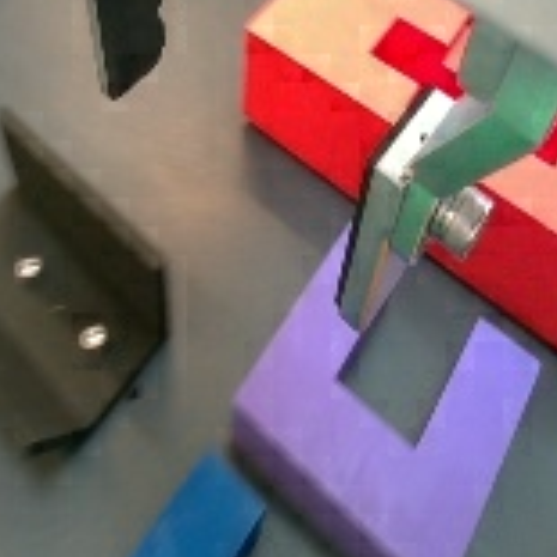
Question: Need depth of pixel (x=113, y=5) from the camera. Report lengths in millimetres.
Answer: It's roughly 149 mm from the lens.

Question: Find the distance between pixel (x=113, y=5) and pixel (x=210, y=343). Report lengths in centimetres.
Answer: approx 16 cm

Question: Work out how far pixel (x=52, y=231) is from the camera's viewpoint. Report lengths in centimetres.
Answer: Maybe 30 cm.

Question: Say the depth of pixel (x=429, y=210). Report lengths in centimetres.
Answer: Depth: 11 cm.

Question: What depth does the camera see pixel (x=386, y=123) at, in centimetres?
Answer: I'd estimate 30 cm.

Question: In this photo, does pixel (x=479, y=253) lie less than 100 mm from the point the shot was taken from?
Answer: No

